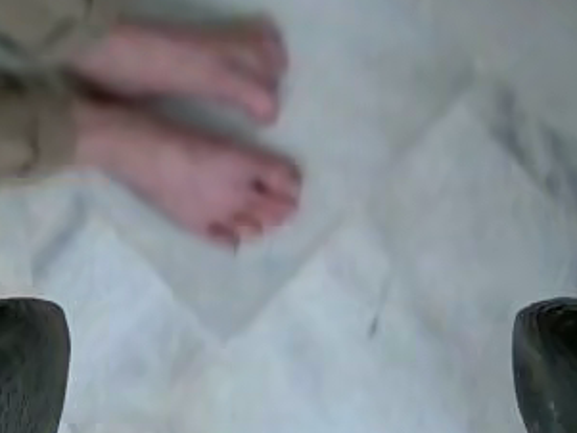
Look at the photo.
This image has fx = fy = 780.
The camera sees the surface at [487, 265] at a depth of 62.8 cm.
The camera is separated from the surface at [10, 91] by 58.2 cm.
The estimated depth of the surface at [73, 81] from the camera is 64.6 cm.
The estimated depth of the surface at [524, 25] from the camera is 61.8 cm.
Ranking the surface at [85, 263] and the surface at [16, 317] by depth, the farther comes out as the surface at [85, 263].
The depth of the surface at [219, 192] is 66.1 cm.
